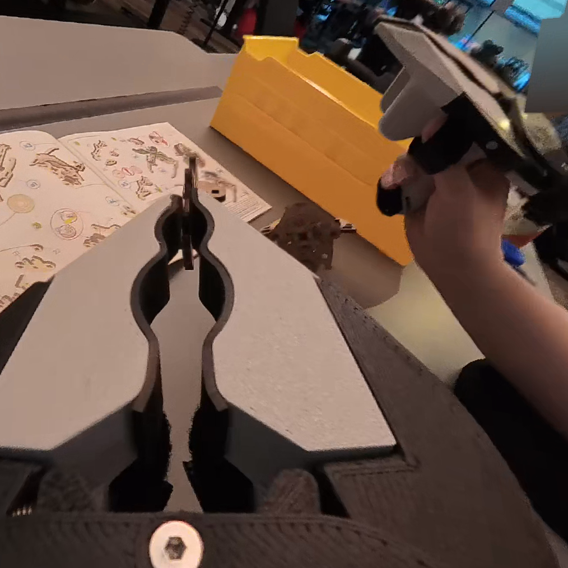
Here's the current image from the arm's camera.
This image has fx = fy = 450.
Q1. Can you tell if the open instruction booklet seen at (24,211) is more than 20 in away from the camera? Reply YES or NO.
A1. NO

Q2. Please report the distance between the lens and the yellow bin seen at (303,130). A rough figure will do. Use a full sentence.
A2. The yellow bin seen at (303,130) appears at a camera distance of 18 in.

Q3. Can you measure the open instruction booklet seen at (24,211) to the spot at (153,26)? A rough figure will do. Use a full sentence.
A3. As the crow flies, the open instruction booklet seen at (24,211) to the spot at (153,26) is 133 in.

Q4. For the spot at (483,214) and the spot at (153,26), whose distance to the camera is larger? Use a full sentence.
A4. Of the spot at (483,214) and the spot at (153,26), the more remote from the camera is the spot at (153,26).

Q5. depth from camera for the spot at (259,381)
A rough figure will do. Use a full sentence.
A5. The spot at (259,381) lies at roughly 3 in from the camera.

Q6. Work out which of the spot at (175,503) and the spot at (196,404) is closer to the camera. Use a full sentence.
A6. Depth-wise, of the spot at (175,503) and the spot at (196,404), the nearer is the spot at (175,503).

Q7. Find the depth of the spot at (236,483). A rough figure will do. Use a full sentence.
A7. Looking through the camera, the spot at (236,483) is about 9 in away.

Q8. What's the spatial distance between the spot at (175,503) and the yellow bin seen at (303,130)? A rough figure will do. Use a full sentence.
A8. The yellow bin seen at (303,130) lies at a distance from the spot at (175,503) of about 15 in.

